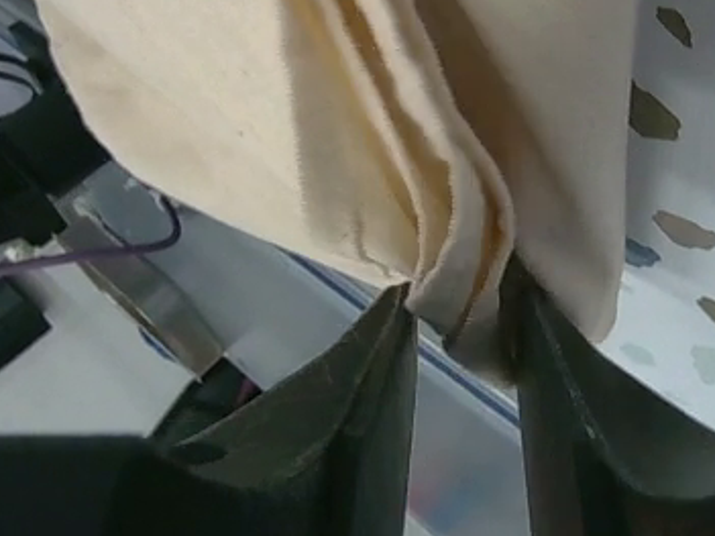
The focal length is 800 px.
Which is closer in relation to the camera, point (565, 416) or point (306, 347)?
point (565, 416)

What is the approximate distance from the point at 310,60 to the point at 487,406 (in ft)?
1.019

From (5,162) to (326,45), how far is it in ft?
1.452

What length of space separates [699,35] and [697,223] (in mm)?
58

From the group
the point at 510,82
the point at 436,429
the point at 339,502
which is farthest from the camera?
the point at 436,429

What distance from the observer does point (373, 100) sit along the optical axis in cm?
13.4

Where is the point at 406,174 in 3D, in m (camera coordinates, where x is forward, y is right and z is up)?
(0.136, 0.008, 0.016)

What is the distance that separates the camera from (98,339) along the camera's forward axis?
289.8 centimetres

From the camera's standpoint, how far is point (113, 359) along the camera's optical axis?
2849mm

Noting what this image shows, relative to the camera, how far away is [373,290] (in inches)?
16.60

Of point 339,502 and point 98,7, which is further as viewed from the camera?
point 98,7

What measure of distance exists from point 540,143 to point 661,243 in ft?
0.315

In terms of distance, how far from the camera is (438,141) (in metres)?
0.128

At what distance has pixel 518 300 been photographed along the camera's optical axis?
143 mm

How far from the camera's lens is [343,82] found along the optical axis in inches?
5.46

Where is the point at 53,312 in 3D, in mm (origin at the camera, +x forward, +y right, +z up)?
(2988, -1047, -149)

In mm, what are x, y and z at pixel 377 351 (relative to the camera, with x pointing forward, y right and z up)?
(109, 3, -11)

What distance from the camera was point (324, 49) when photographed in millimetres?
137

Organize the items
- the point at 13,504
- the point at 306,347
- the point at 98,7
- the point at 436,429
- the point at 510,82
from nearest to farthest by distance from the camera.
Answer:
the point at 13,504, the point at 510,82, the point at 98,7, the point at 436,429, the point at 306,347

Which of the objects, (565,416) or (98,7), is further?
(98,7)

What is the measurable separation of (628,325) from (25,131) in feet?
1.381

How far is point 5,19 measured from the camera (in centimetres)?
64.0

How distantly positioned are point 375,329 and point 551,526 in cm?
3.8
